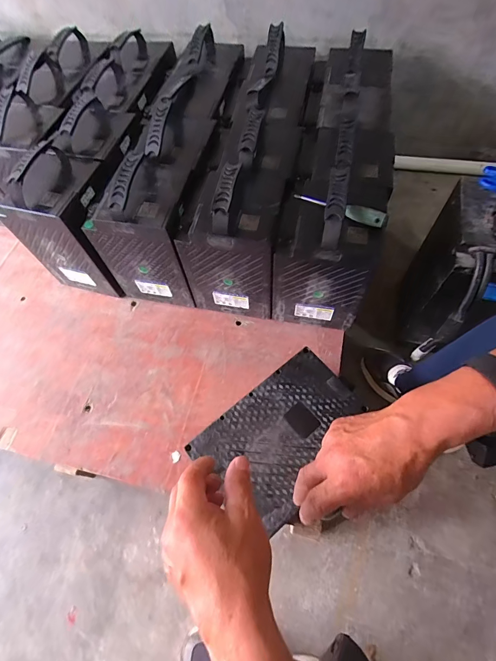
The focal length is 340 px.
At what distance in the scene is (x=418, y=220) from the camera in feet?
3.331

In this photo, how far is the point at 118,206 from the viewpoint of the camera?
0.576 metres

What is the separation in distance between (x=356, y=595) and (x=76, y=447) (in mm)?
609

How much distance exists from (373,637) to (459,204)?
789 millimetres

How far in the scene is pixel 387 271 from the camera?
3.006ft

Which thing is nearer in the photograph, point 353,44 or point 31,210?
point 31,210

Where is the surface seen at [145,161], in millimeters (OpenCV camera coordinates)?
(-193, -318, 642)

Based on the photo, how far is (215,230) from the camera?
56.8cm

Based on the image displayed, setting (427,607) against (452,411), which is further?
(427,607)

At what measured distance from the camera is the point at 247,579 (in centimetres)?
24.1

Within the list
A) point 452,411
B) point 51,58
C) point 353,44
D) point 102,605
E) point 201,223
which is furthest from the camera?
point 51,58

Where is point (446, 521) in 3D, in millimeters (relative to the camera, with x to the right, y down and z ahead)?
(395, 380, 680)

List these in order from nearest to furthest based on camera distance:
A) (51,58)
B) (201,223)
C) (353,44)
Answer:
(201,223) → (353,44) → (51,58)

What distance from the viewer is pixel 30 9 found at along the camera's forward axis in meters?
0.943

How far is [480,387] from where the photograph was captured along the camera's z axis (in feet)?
0.991

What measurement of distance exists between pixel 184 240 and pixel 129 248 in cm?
12.6

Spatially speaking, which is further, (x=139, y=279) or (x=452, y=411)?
(x=139, y=279)

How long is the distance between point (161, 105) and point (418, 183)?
829 millimetres

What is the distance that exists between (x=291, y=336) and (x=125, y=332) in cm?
38.1

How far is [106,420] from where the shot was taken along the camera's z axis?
0.703m

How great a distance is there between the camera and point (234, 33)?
3.021ft

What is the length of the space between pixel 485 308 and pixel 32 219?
2.843 feet

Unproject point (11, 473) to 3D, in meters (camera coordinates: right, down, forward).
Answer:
(-0.529, 0.320, 0.763)
